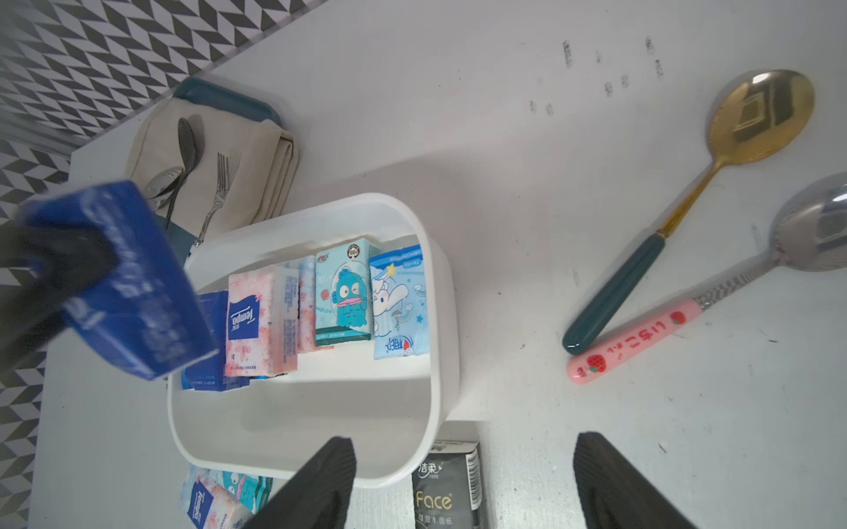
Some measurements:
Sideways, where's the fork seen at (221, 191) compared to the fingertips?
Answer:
Left by 245 mm
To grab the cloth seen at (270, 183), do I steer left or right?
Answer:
Left
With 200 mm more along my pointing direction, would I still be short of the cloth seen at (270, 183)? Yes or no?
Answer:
Yes
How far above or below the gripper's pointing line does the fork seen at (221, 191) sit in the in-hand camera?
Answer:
Up by 18 mm
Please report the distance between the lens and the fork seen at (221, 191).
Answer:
322 mm
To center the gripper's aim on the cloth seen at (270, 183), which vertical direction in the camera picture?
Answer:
Up
